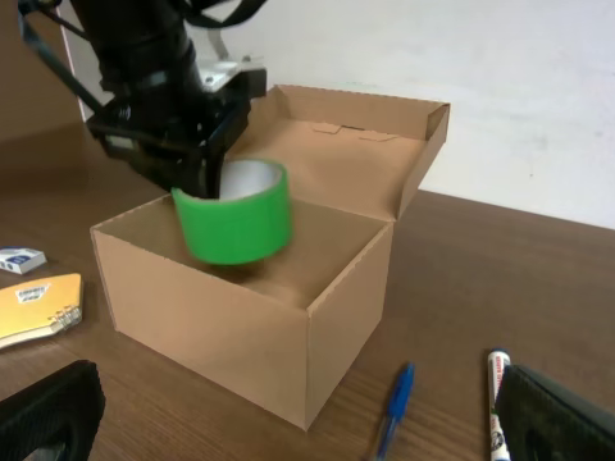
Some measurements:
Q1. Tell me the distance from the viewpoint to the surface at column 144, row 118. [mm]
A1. The camera depth at the surface at column 144, row 118 is 264 mm.

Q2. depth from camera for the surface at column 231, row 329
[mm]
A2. Along the camera's viewing axis, the surface at column 231, row 329 is 266 mm out.

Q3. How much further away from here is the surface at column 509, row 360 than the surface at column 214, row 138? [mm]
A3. From the viewpoint, the surface at column 509, row 360 is farther than the surface at column 214, row 138 by approximately 51 mm.

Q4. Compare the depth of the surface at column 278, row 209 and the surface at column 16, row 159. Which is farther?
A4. Of the pair the surface at column 278, row 209 and the surface at column 16, row 159, the one farther out is the surface at column 16, row 159.

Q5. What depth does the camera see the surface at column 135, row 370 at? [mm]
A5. Along the camera's viewing axis, the surface at column 135, row 370 is 321 mm out.

